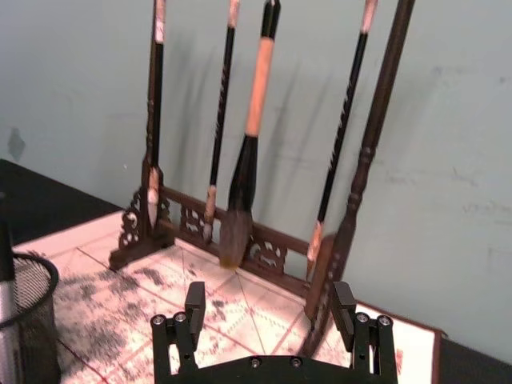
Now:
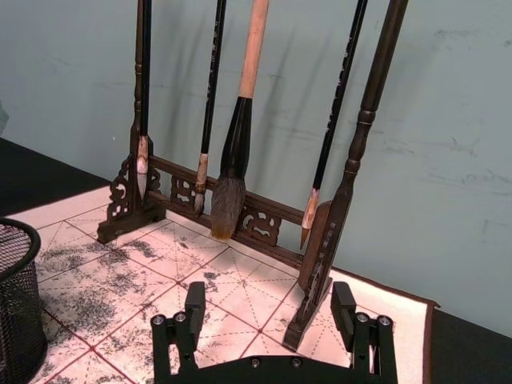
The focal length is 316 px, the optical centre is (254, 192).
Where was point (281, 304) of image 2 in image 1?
[287, 333]
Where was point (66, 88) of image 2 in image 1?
[81, 118]
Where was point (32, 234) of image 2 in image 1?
[51, 268]
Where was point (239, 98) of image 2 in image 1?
[246, 136]
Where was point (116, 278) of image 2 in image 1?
[127, 307]
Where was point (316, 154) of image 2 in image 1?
[320, 183]
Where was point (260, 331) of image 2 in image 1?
hidden
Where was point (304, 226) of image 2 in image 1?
[309, 257]
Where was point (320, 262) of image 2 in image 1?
[325, 292]
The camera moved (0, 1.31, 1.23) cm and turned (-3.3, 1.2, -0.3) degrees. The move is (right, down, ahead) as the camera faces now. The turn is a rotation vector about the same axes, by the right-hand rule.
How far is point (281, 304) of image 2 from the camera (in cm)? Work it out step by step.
Same point in image 1: (287, 333)
Lens distortion: small
Corrected for the turn = (287, 333) rotated by (3.3, -1.2, 0.3) degrees = (279, 312)
Parallax in y = 312 - 304 = 8 px, too small to triangulate
Depth by eye: about 32.6 cm
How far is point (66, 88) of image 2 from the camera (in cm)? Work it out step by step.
Same point in image 1: (81, 118)
Lens distortion: small
Corrected for the turn = (81, 118) rotated by (3.3, -1.2, 0.3) degrees = (70, 97)
Parallax in y = 97 - 88 = 9 px, too small to triangulate
Depth by eye: about 55.5 cm
